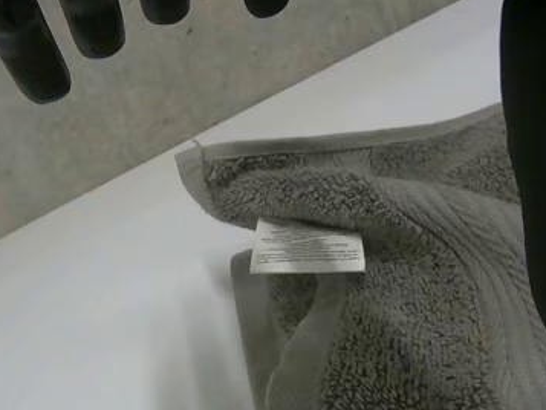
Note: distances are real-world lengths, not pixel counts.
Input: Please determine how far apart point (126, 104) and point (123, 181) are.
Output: 8.2 cm
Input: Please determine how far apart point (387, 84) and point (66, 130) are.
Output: 33.9 cm
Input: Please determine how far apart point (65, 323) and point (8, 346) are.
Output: 4.3 cm
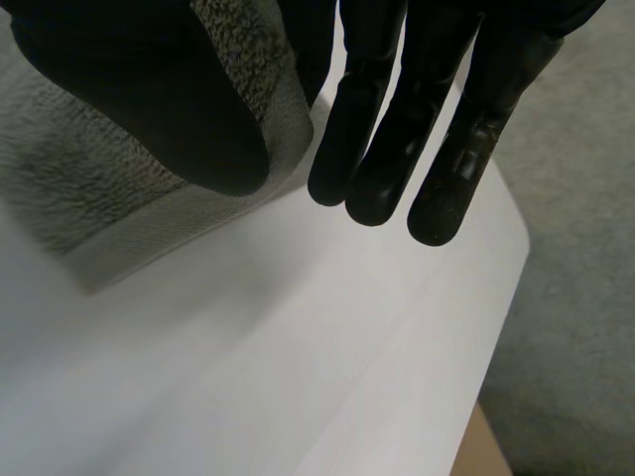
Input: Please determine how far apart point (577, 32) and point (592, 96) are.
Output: 9.1 cm
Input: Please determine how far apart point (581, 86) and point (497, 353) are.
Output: 54.7 cm
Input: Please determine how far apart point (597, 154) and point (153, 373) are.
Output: 66.5 cm
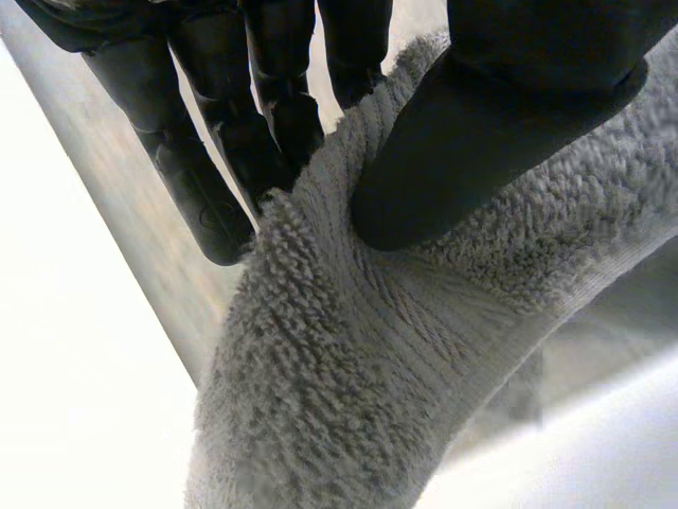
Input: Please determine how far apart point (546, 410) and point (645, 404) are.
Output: 11.8 cm
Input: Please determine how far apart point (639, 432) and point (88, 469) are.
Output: 70.3 cm
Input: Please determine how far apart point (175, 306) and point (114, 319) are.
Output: 8.6 cm
